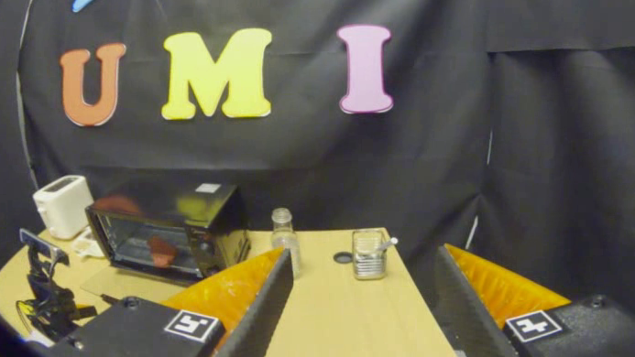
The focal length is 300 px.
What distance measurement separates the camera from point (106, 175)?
820mm

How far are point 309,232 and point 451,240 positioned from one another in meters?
0.557

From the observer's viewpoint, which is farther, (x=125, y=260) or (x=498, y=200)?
(x=498, y=200)

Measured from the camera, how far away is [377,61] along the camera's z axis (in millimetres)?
799

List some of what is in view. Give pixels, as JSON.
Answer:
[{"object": "oven", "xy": [168, 228]}]

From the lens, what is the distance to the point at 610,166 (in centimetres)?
41.7

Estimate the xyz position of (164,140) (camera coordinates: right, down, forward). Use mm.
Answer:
(-505, -121, 864)

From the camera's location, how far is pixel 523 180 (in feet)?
2.408

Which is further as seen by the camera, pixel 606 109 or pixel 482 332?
pixel 606 109

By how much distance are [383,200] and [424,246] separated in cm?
28.7

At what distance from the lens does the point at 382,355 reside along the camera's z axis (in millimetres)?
405

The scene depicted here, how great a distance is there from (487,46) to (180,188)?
1.075m

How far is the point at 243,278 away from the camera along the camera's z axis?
0.419 feet

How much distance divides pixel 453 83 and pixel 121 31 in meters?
1.152

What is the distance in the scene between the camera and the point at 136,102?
80.5 cm

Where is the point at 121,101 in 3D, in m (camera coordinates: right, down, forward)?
(-0.670, -0.257, 0.793)

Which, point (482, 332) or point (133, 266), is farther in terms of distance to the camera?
point (133, 266)

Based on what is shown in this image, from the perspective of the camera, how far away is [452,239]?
1021mm
